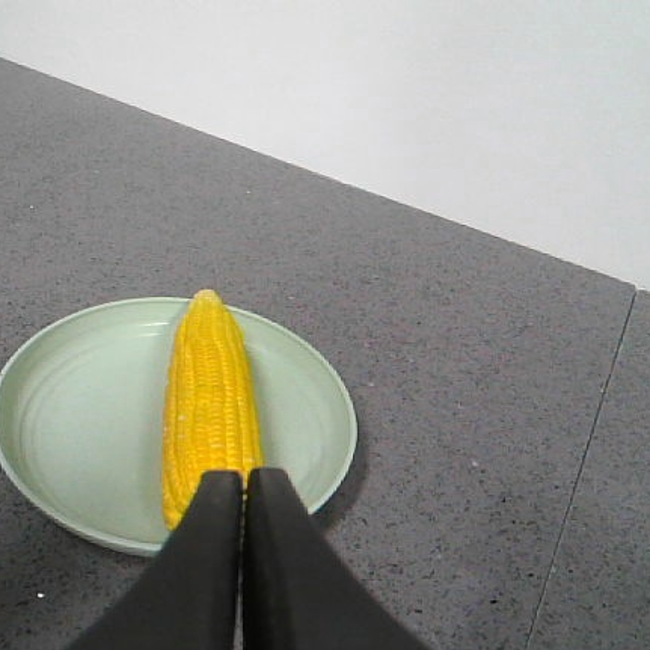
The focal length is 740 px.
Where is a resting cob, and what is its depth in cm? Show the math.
Pixel: (211, 433)
Endpoints: (165, 409), (255, 409)
Apparent size = 255 - 165 = 90 px
Physical size: about 4.6 cm
Distance from the camera = focal length * physical size / apparent size = 740 * 4.6 / 90 = 37.8 cm
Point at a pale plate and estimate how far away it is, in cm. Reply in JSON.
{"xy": [77, 395], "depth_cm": 40.9}
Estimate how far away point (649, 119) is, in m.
0.565
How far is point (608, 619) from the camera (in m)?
0.336
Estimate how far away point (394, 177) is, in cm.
69.1
